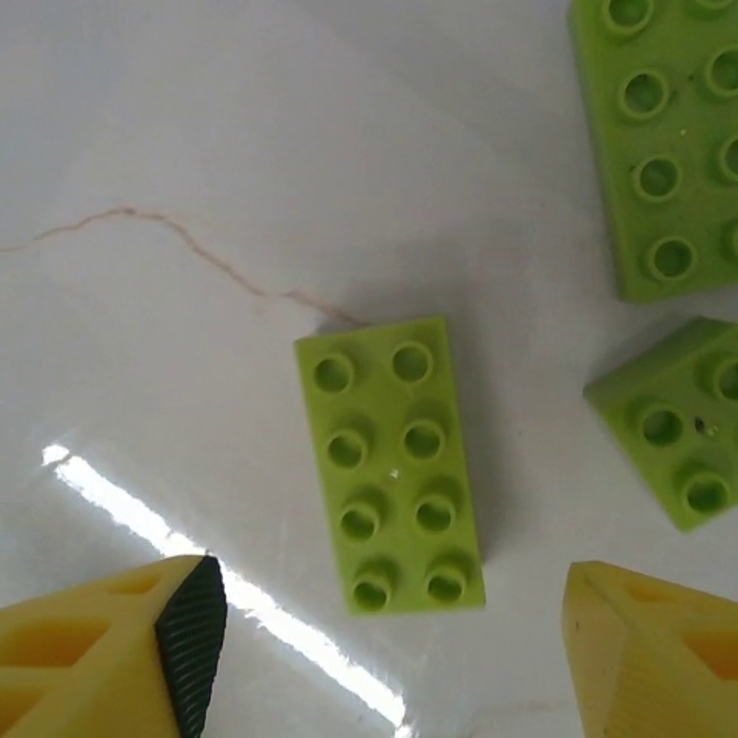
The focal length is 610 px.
> If this camera image were flipped horizontally once, which side of the lime green eight-stud lego brick near column 389, row 466 would the small four-stud lime brick near column 704, row 423 be on: left or right? Return JSON.
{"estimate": "left"}
> To slide the lime green eight-stud lego brick near column 389, row 466 away from the small four-stud lime brick near column 704, row 423, which way should I push it, left or right, from the camera's view? Return JSON.
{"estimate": "left"}
